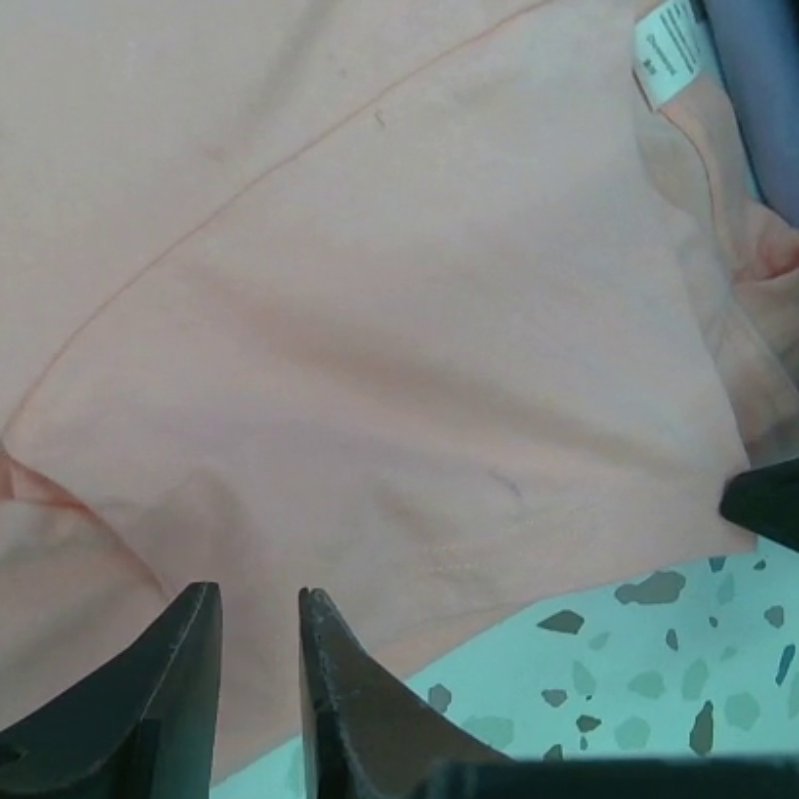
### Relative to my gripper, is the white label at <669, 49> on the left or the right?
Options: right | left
right

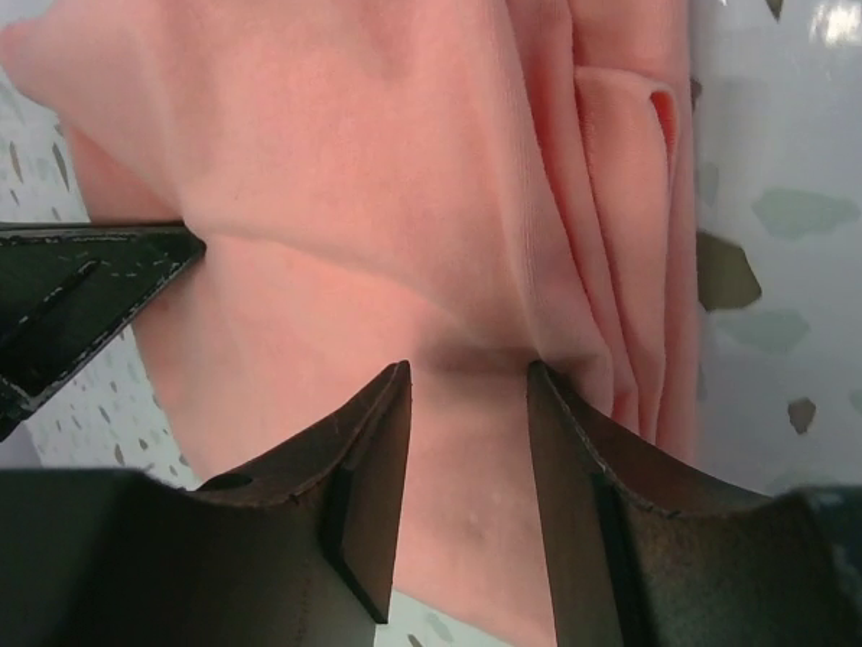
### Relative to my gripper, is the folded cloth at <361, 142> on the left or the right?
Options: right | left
left

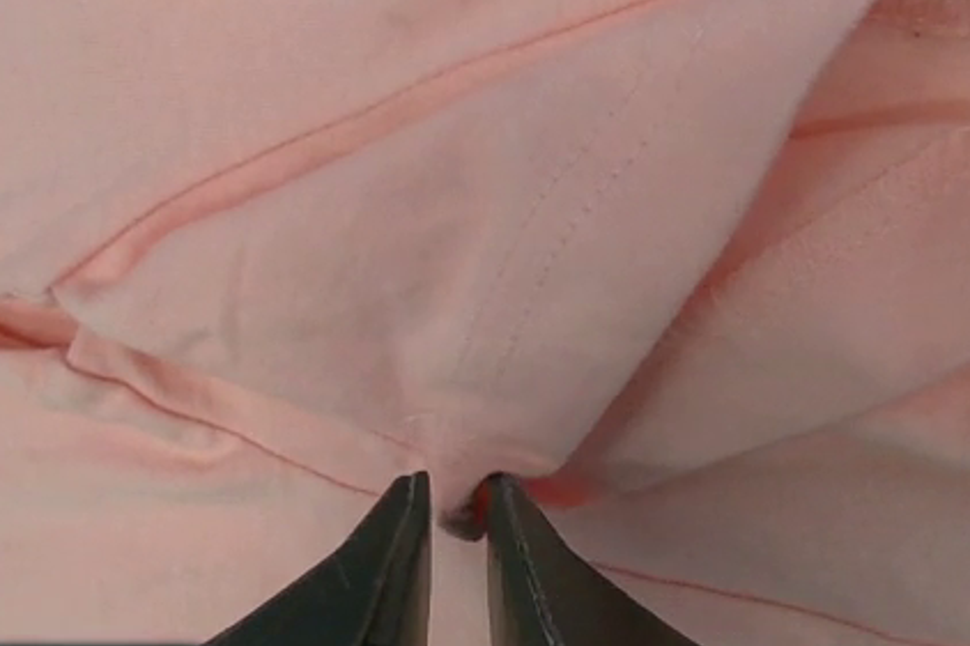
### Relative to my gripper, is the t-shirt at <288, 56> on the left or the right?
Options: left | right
left

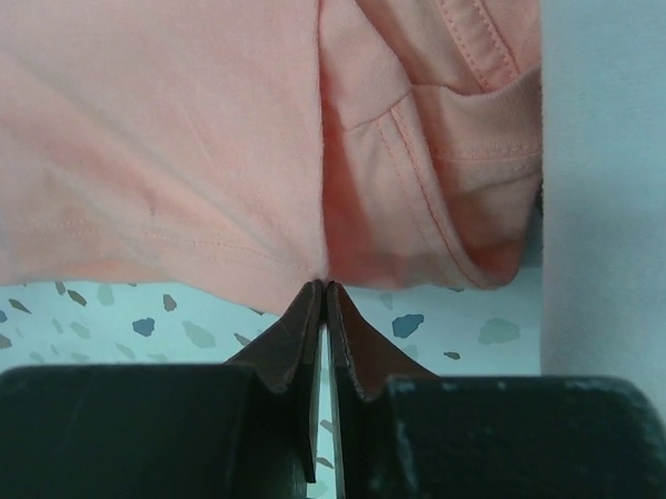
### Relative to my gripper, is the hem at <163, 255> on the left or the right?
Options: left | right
left

